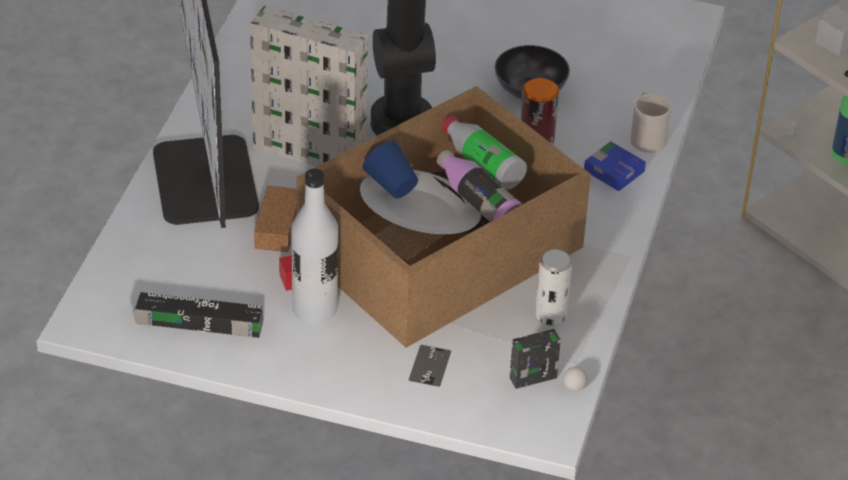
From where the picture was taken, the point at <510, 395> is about 373 centimeters away.
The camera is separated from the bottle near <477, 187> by 387 centimeters.
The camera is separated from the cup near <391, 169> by 387 centimeters.
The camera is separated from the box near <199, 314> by 379 centimeters.
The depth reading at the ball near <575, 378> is 372 centimeters.
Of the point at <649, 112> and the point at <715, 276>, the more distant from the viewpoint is the point at <715, 276>.
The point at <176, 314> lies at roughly 380 centimeters from the camera.
